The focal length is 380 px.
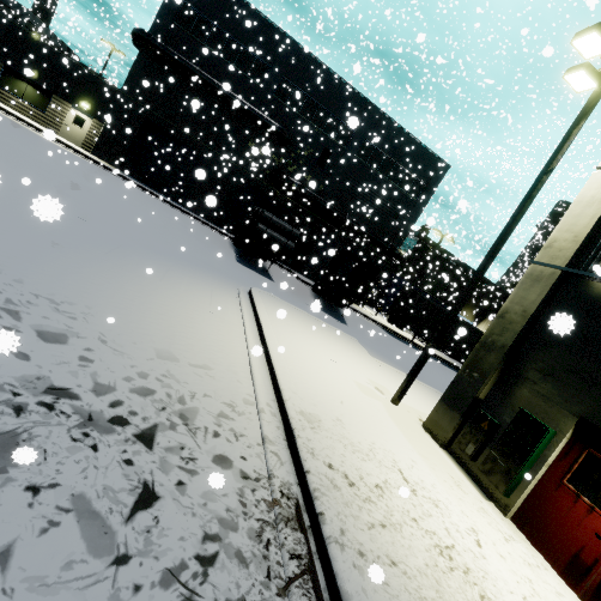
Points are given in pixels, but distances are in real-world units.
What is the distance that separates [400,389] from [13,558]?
29.1 ft

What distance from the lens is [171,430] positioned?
15.2 ft

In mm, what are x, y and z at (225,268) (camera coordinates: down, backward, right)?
(-1370, -17035, -3252)

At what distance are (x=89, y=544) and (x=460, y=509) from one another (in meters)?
5.70

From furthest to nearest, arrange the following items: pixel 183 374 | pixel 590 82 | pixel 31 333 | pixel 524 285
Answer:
pixel 590 82 → pixel 524 285 → pixel 183 374 → pixel 31 333

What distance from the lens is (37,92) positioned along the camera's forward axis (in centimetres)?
2573

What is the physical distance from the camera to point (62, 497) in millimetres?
3119

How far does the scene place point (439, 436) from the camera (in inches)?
354

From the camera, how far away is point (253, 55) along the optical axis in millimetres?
29222

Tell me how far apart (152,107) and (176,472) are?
30.9 meters

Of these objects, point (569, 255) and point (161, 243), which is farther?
point (161, 243)

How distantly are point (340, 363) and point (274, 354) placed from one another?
3345 millimetres

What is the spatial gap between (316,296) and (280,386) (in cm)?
1982

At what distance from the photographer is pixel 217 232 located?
95.4 feet

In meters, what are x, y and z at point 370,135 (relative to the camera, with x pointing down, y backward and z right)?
(-13.72, -32.17, 5.92)

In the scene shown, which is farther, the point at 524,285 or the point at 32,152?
the point at 32,152

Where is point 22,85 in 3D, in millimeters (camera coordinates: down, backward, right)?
(-14500, -27209, -18771)

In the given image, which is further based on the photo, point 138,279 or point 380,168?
point 380,168

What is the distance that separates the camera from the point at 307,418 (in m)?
6.35

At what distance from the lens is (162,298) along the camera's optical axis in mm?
8858

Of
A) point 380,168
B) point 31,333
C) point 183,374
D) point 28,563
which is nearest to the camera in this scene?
point 28,563

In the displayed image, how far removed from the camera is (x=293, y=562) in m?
3.61

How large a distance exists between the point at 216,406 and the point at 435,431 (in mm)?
5989
